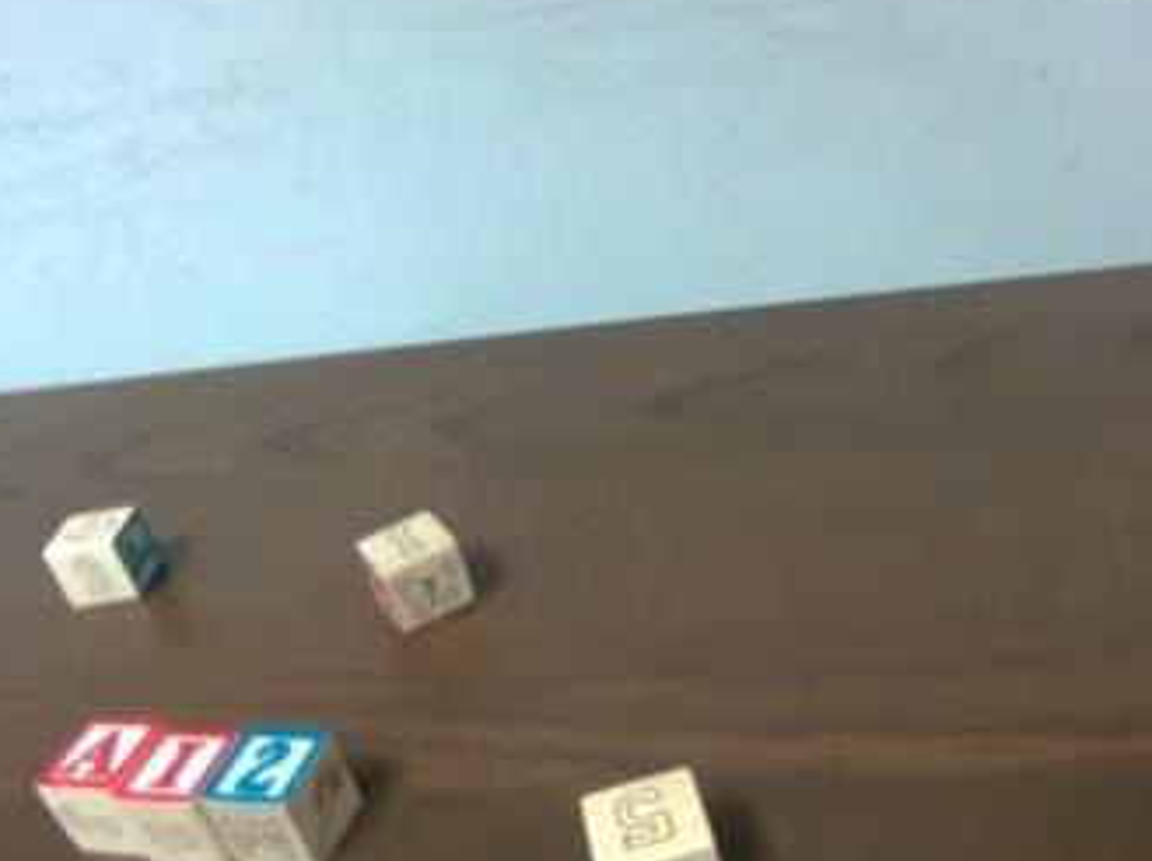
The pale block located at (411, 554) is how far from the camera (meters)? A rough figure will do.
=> 0.41
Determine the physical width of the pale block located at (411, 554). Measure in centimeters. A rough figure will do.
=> 3
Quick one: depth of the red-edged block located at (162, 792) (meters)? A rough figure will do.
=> 0.33
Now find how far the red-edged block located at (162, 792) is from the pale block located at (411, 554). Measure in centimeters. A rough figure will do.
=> 12
